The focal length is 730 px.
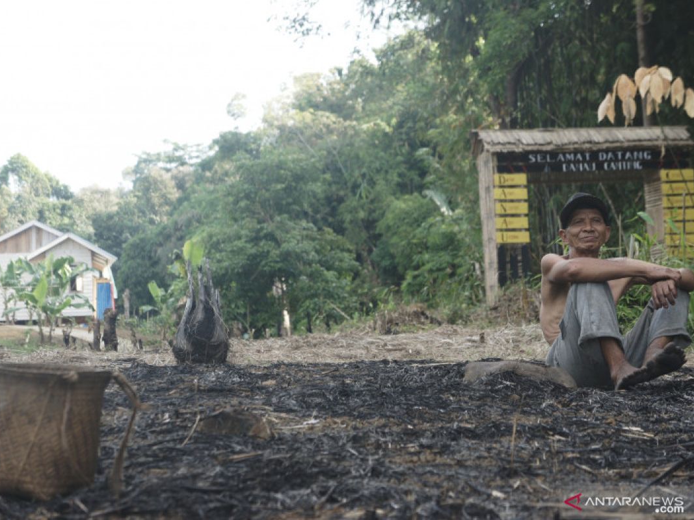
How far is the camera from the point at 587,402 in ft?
11.6

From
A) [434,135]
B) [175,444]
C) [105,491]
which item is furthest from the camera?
[434,135]

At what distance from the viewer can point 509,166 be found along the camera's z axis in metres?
10.4

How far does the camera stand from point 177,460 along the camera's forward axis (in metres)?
2.46

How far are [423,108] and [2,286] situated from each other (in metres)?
10.6

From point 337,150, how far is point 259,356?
2062cm

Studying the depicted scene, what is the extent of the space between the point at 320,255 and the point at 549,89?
6.97 metres

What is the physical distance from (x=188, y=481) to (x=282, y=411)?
1185 mm

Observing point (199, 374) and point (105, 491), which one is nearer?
point (105, 491)

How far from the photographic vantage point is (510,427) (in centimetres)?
299

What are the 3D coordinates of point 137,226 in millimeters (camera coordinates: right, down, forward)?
(-10210, -1635, 35622)

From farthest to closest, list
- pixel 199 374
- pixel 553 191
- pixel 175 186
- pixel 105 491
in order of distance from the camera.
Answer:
1. pixel 175 186
2. pixel 553 191
3. pixel 199 374
4. pixel 105 491

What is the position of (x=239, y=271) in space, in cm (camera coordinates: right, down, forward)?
(-245, 26, 1658)

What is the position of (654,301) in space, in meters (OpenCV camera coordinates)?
(1.58, 0.21, 3.71)

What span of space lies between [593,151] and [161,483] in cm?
933

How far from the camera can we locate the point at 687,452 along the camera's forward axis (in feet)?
8.52

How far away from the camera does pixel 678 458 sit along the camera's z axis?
2.54 meters

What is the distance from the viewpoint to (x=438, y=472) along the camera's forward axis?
2.33 m

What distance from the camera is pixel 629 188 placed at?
1219 cm

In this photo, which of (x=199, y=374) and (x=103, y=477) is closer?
(x=103, y=477)

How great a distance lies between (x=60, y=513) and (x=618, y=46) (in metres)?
11.9

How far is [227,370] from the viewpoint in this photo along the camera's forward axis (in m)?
5.11

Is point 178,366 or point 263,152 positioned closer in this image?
point 178,366
